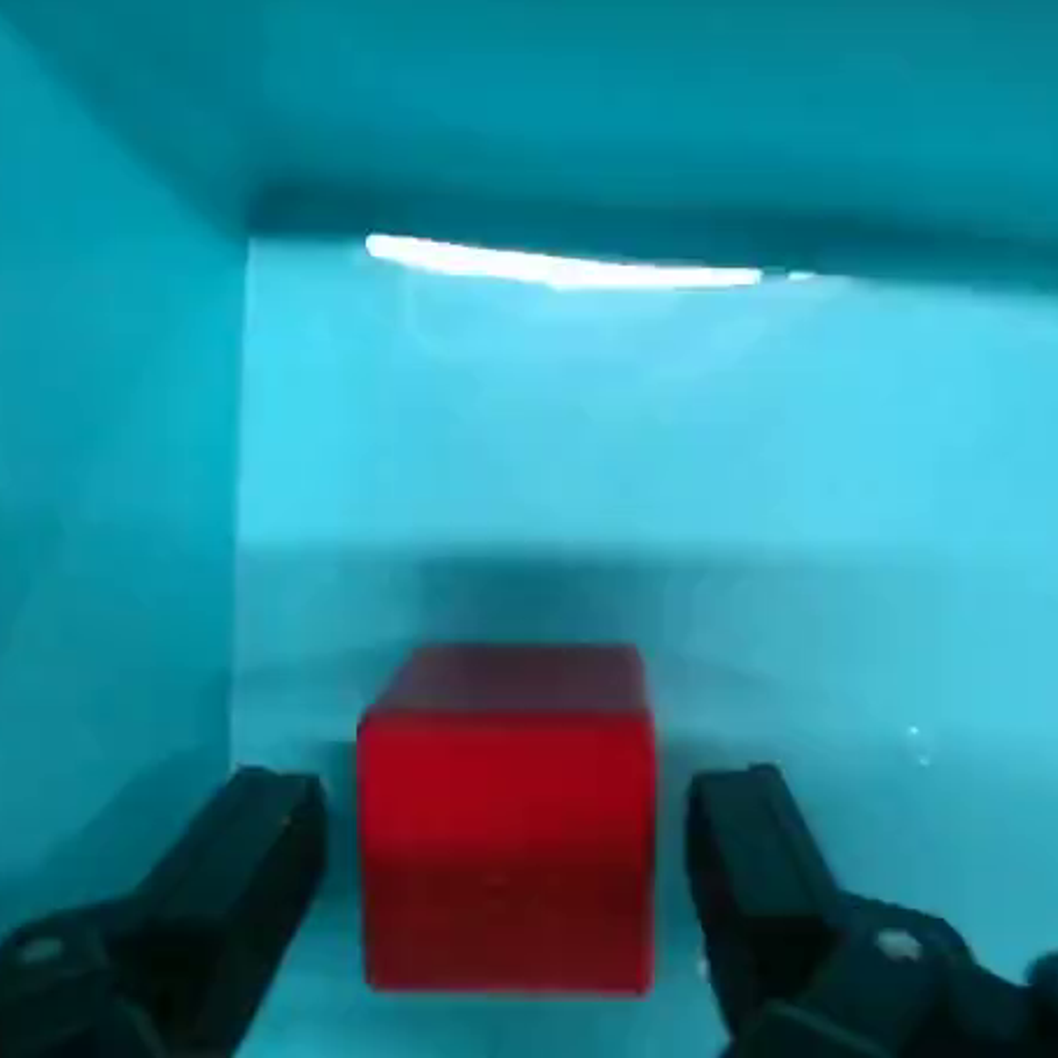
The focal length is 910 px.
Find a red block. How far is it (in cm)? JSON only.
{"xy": [509, 896], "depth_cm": 14.8}
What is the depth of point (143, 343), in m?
0.156
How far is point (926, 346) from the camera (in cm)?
18.8
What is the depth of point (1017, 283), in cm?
18.6
